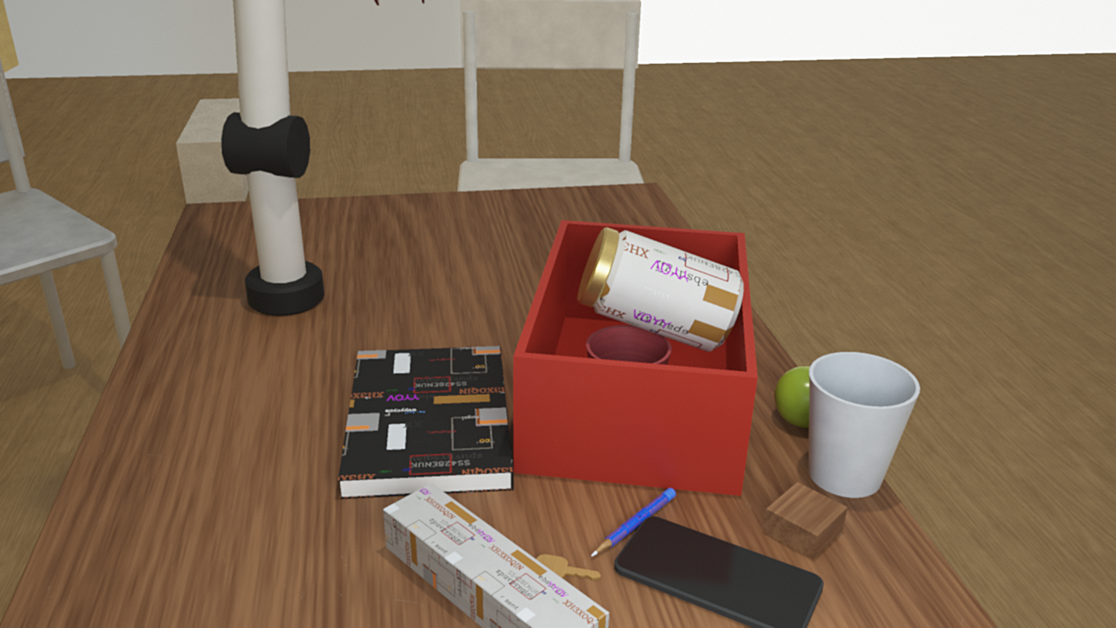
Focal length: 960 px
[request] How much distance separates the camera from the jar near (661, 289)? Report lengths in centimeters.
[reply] 86
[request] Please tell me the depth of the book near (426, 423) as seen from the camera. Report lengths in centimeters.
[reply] 88
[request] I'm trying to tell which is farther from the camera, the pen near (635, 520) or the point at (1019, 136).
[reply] point at (1019, 136)
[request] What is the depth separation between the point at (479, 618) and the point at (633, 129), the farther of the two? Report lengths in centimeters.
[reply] 348
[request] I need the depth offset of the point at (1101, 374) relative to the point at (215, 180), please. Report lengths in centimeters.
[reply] -85
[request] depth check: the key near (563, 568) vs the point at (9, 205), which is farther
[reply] point at (9, 205)
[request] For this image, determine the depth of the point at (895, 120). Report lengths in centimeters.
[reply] 436
